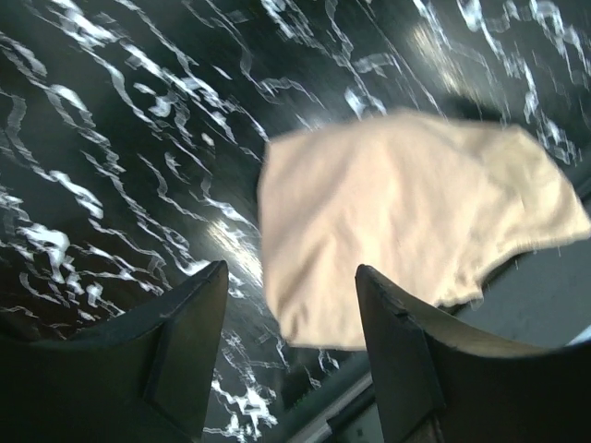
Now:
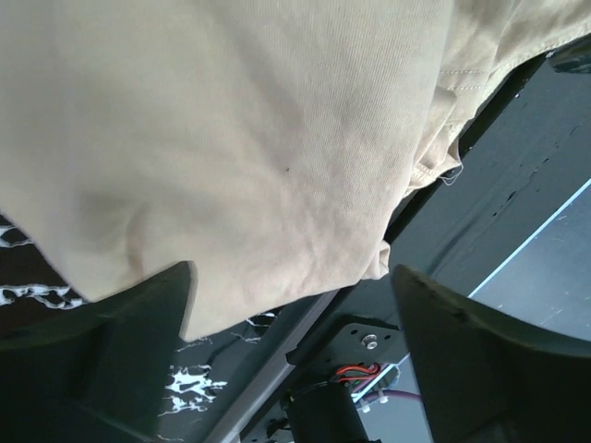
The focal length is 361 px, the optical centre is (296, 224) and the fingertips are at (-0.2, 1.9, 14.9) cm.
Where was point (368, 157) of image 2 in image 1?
[439, 246]
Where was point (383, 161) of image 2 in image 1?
[445, 250]
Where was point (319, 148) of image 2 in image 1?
[416, 236]
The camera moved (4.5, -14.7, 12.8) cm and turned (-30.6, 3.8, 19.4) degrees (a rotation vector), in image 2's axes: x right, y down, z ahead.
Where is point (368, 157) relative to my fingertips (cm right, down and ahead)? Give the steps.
In image 1: (439, 246)
Lens distortion: small
With the camera's turn undone = (439, 246) rotated by (30.6, -3.8, -19.4) degrees = (395, -10)
Disparity in y = -10 - 157 = -167 px
Pixels from centre = -10 - 224 = -234 px
Depth = (focal length * move down - pixels from centre * move ahead) / disparity = (361 * (-14.7) - (-234) * 12.8) / (-167) = (-5306.7 - (-2995.2)) / (-167) = -2311.5 / (-167) = 13.8 cm
Right of the camera = (x - centre x) * depth / focal length = (368 - 296) * 13.8 / 361 = 2.8 cm
Down from the camera = (y - centre y) * depth / focal length = (157 - 224) * 13.8 / 361 = -2.6 cm
Offset = (right, down, depth) - fingertips = (2.8, -2.6, 13.8) - (-0.2, 1.9, 14.9) = (3.0, -4.5, -1.1) cm
Is that point where the fingertips would close? no
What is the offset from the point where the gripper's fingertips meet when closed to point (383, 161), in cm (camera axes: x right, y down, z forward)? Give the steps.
In image 1: (445, 250)
Lens distortion: small
With the camera's turn undone = (445, 250) rotated by (30.6, -3.8, -19.4) degrees = (402, -7)
Disparity in y = -7 - 161 = -168 px
Pixels from centre = -7 - 224 = -231 px
Depth = (focal length * move down - pixels from centre * move ahead) / disparity = (361 * (-14.7) - (-231) * 12.8) / (-168) = (-5306.7 - (-2956.8)) / (-168) = -2349.9 / (-168) = 14.0 cm
Right of the camera = (x - centre x) * depth / focal length = (383 - 296) * 14.0 / 361 = 3.4 cm
Down from the camera = (y - centre y) * depth / focal length = (161 - 224) * 14.0 / 361 = -2.4 cm
Offset = (right, down, depth) - fingertips = (3.4, -2.4, 14.0) - (-0.2, 1.9, 14.9) = (3.6, -4.3, -0.9) cm
Is that point where the fingertips would close? no
